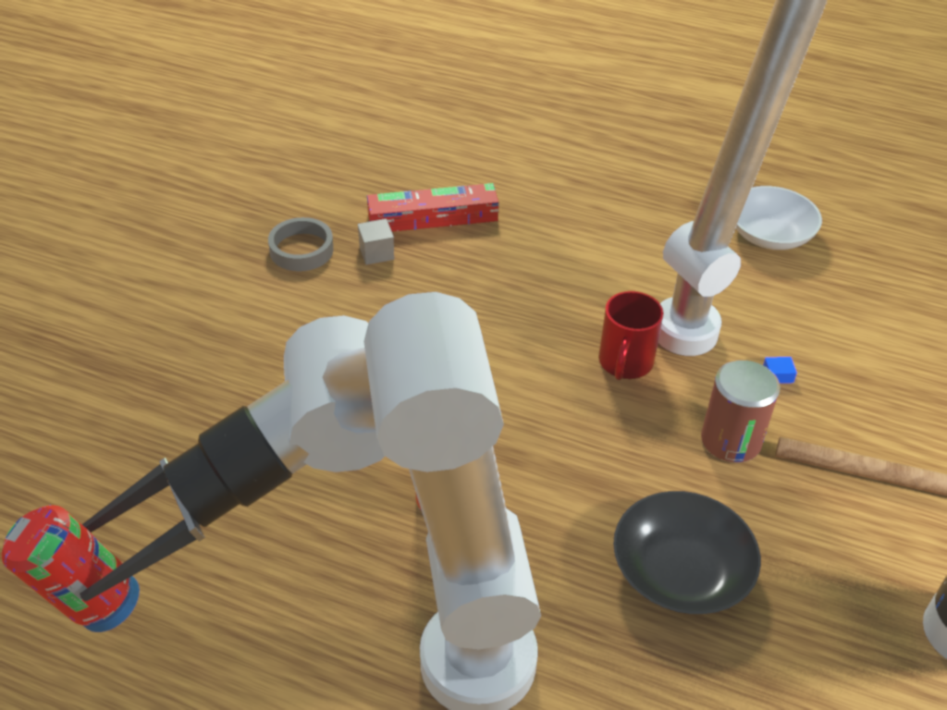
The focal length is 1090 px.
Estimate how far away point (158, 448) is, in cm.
132.1
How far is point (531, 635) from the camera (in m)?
1.114
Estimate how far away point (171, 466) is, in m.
0.899
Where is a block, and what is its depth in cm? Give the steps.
Pixel: (375, 241)
Opposite edges: (372, 222), (380, 262)
Size in pixels = sqrt((380 - 372)^2 + (262 - 222)^2) = 41 px
Physical size ≈ 5.8 cm
Depth = focal length * physical size / size in pixels = 1090 * 5.8 / 41 = 154.2 cm
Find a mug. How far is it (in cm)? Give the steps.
Pixel: (630, 344)
Opposite edges: (624, 378), (637, 291)
Size in pixels = sqrt((637 - 624)^2 + (378 - 291)^2) = 88 px
Physical size ≈ 11.3 cm
Depth = focal length * physical size / size in pixels = 1090 * 11.3 / 88 = 140.0 cm
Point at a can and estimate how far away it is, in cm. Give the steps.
Pixel: (739, 410)
Opposite edges: (726, 460), (753, 361)
Size in pixels = sqrt((753 - 726)^2 + (460 - 361)^2) = 103 px
Physical size ≈ 12.5 cm
Depth = focal length * physical size / size in pixels = 1090 * 12.5 / 103 = 132.3 cm
